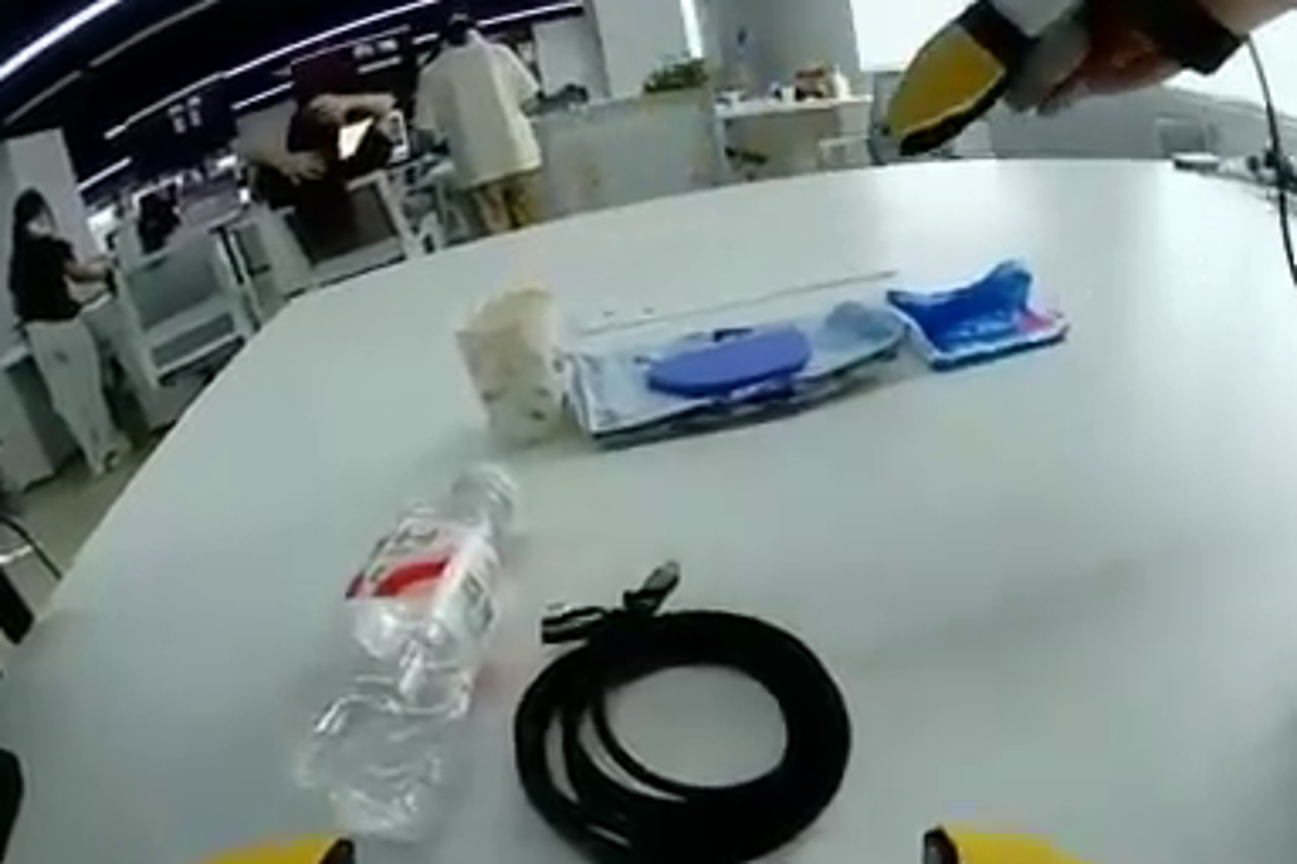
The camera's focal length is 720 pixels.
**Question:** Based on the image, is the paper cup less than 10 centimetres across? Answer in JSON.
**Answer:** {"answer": true}

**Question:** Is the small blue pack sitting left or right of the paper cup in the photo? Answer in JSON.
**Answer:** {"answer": "right"}

